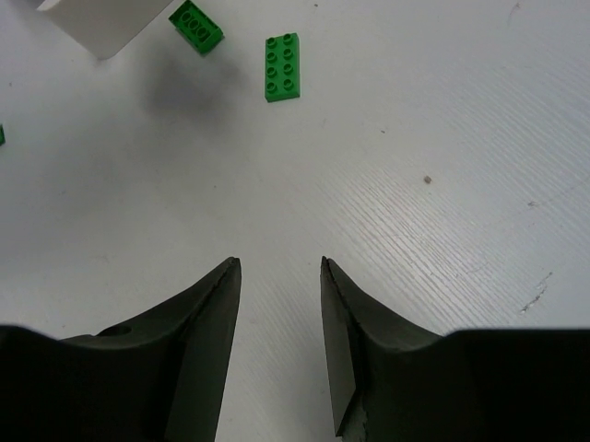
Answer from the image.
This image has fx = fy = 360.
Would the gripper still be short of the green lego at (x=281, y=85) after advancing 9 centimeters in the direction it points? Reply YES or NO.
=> YES
